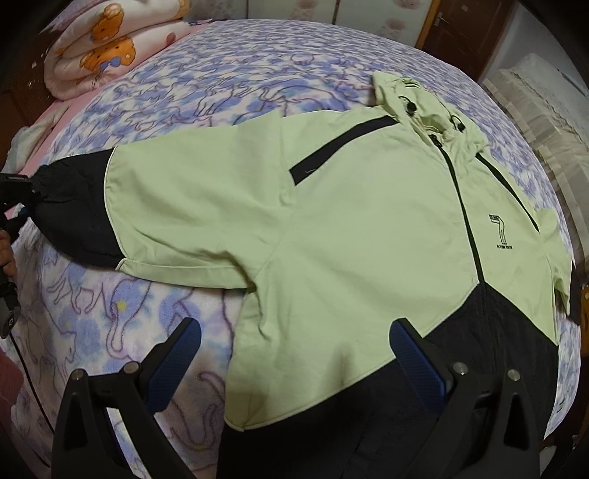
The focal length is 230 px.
distant one of the surface at (409,296), the surface at (137,369): the surface at (409,296)
distant one of the surface at (271,221), the surface at (172,162): the surface at (172,162)
the surface at (310,127) or the surface at (225,240) in front: the surface at (225,240)
